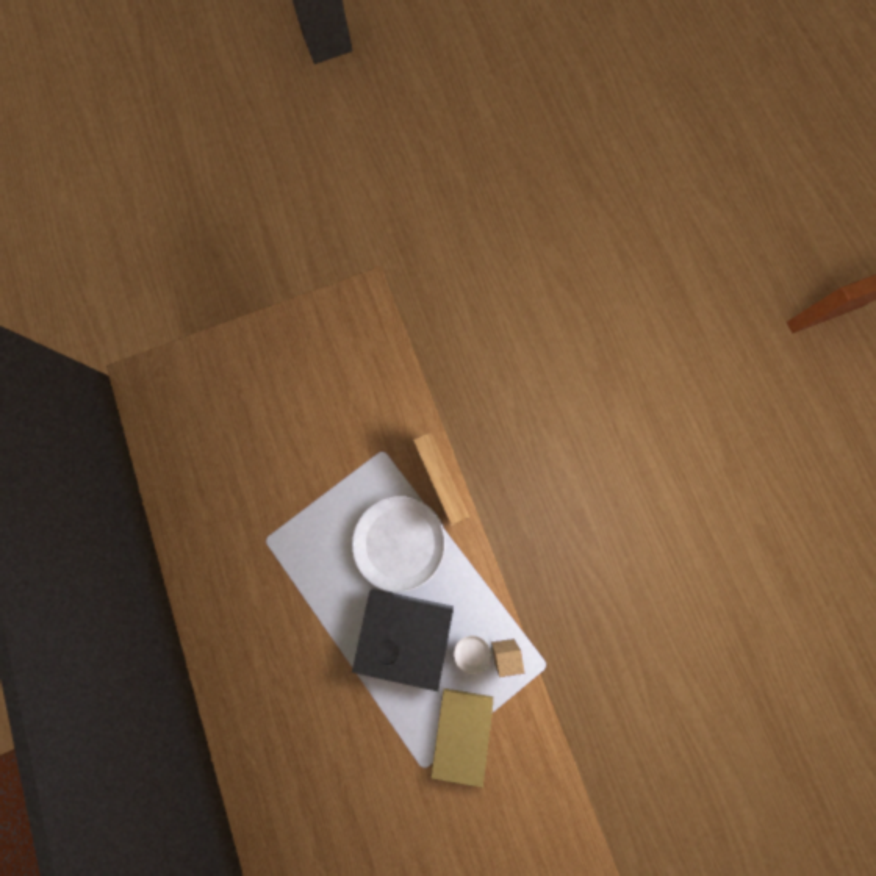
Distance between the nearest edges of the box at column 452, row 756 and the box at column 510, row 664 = 6.7 cm
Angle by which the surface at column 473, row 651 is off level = 0 deg
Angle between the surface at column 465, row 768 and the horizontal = 0 deg
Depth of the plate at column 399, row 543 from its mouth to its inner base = 2.1 cm
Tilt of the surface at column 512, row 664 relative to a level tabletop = 0 deg
